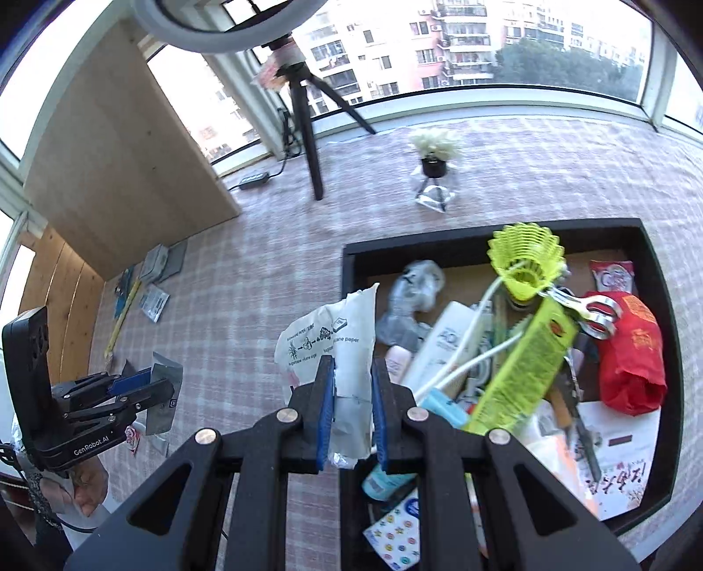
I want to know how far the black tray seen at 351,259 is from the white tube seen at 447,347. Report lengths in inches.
4.4 in.
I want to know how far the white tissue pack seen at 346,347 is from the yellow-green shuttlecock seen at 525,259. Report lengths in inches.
6.8 in.
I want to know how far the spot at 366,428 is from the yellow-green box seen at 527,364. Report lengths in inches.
4.8 in.
